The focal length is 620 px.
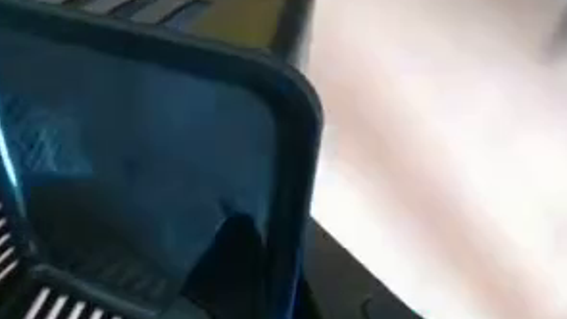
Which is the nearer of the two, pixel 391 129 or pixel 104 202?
pixel 104 202

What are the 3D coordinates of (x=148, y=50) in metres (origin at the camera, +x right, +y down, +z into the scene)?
(-0.016, -0.013, 0.074)

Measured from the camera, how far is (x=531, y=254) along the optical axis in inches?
14.89

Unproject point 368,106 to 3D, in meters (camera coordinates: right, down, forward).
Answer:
(0.045, -0.029, 0.349)

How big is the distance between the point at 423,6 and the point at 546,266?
0.16 meters

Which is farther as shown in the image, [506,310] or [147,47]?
[506,310]

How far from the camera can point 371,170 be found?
1.150ft

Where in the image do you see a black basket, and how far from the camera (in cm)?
(50, 152), 16.2 cm

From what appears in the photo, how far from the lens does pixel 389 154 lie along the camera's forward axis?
0.35 m

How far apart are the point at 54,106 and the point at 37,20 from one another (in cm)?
7.9

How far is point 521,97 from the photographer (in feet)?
1.22

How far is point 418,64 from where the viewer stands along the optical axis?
356 millimetres

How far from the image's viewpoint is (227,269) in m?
0.08

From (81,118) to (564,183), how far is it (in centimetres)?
31.3

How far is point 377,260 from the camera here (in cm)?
35.3

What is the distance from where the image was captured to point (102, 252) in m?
0.18

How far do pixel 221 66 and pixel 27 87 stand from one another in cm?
9.8

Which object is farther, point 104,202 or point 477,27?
point 477,27
